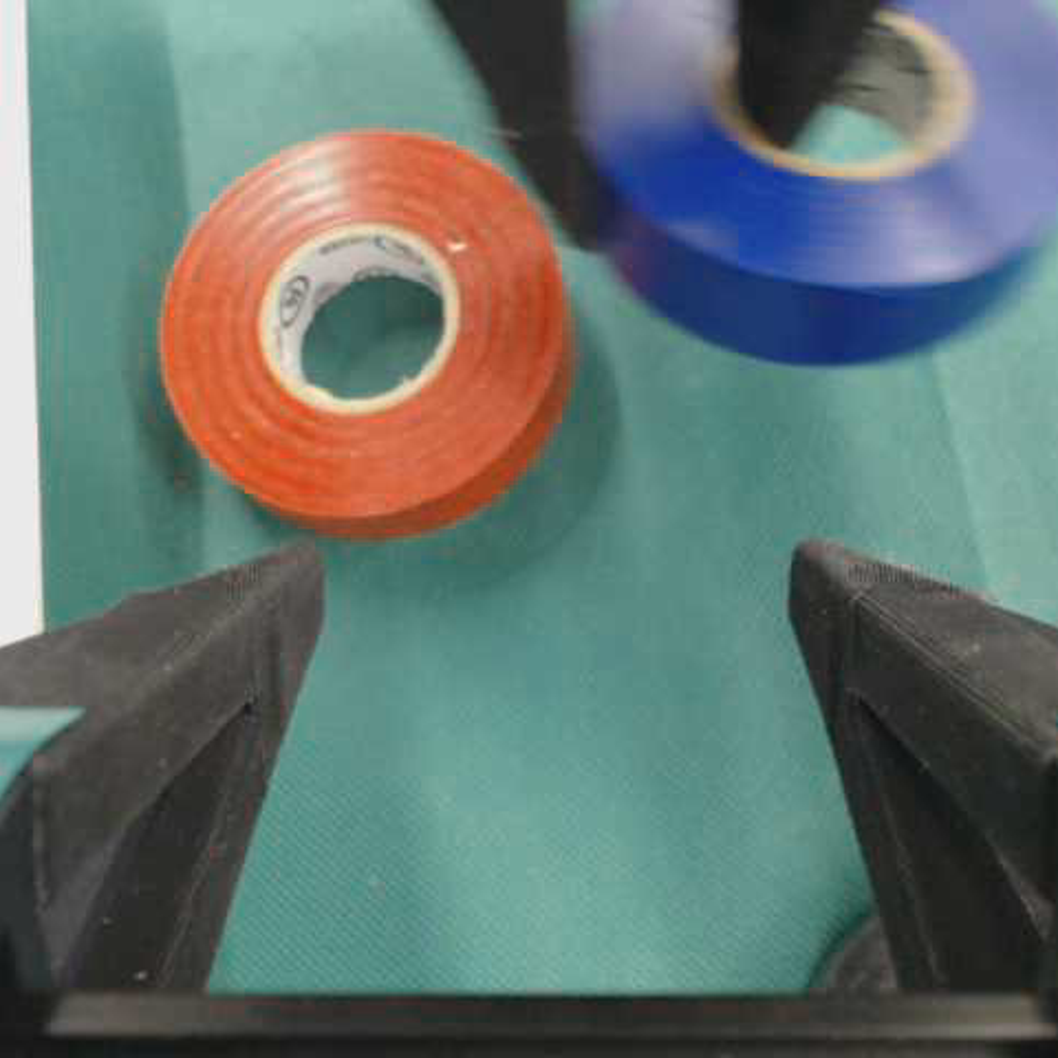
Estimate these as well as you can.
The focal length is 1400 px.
The real width of the red-orange roll is roughly 0.074 metres.
Between the red-orange roll and the blue tape at pixel (794, 265), the one more in the foreground is the blue tape.
